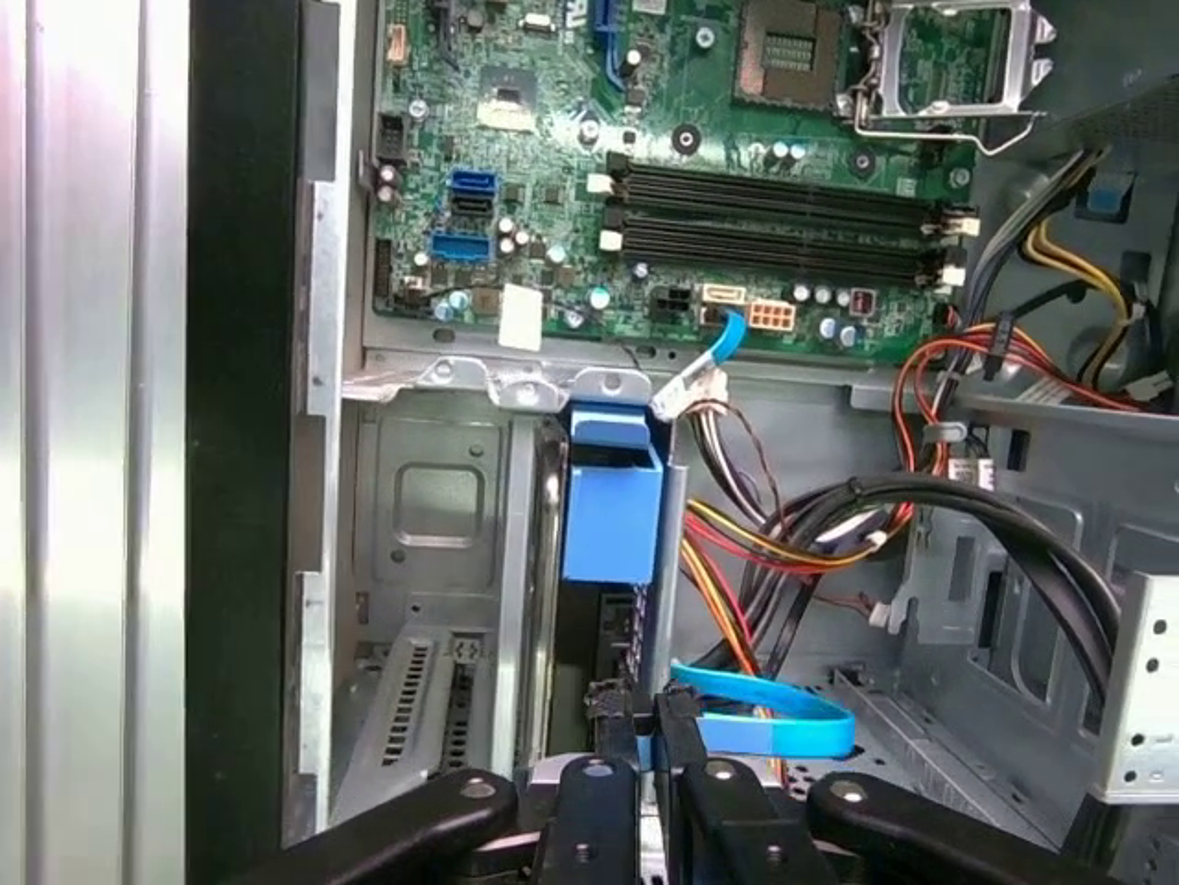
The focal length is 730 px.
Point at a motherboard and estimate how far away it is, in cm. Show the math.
Location: (649, 166)
Endpoints: (373, 161), (970, 186)
Size in the image = sqrt((970 - 373)**2 + (186 - 161)**2) = 598 px
True size ~ 24.8 cm
Distance from the camera = focal length * true size / size in the image = 730 * 24.8 / 598 = 30.3 cm
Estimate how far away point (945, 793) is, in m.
0.250
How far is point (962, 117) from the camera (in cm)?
29.0
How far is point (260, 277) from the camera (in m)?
0.134
